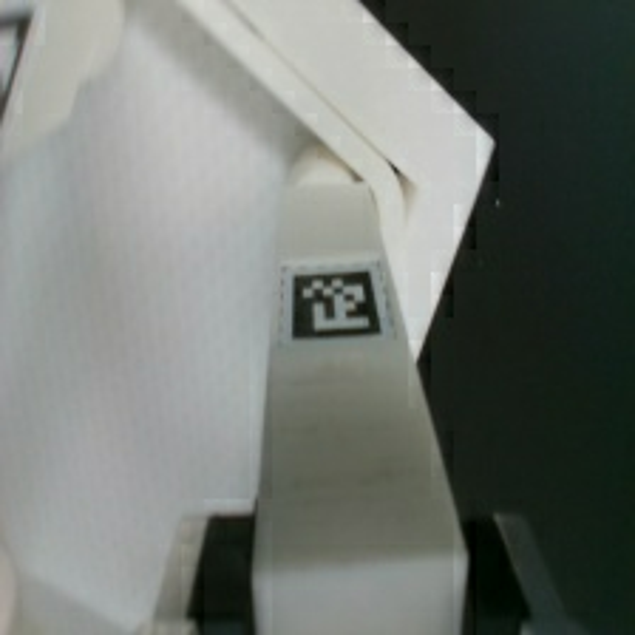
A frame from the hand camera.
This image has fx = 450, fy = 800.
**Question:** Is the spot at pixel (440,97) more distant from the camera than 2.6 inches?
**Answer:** Yep

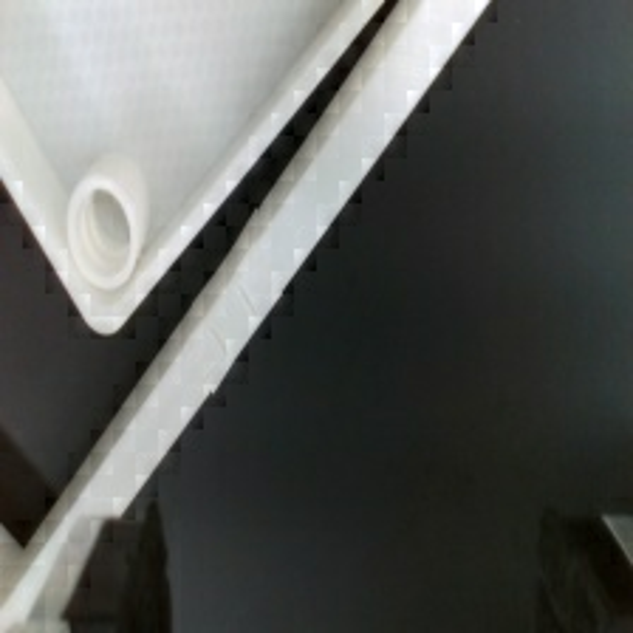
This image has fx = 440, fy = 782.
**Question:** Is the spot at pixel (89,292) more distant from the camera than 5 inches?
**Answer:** Yep

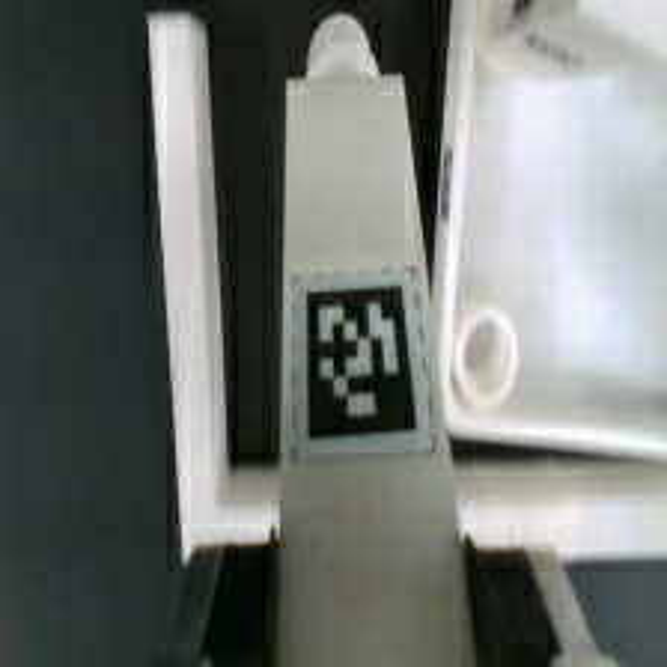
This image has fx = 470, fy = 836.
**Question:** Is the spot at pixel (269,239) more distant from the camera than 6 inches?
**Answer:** Yep

